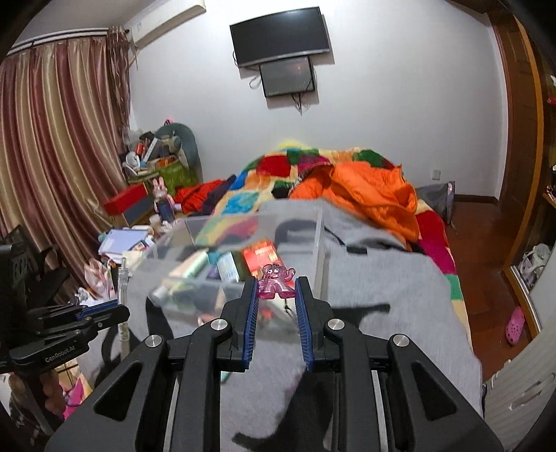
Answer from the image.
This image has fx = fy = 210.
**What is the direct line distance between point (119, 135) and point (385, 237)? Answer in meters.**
Approx. 2.387 m.

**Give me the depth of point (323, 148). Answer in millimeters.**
Approx. 1657 mm.

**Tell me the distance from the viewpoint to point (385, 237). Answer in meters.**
Approx. 0.406 m.

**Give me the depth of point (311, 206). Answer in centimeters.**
Approx. 49.7 cm.

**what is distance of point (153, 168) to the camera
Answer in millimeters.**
Approx. 1596 mm.

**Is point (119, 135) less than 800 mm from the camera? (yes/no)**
No.

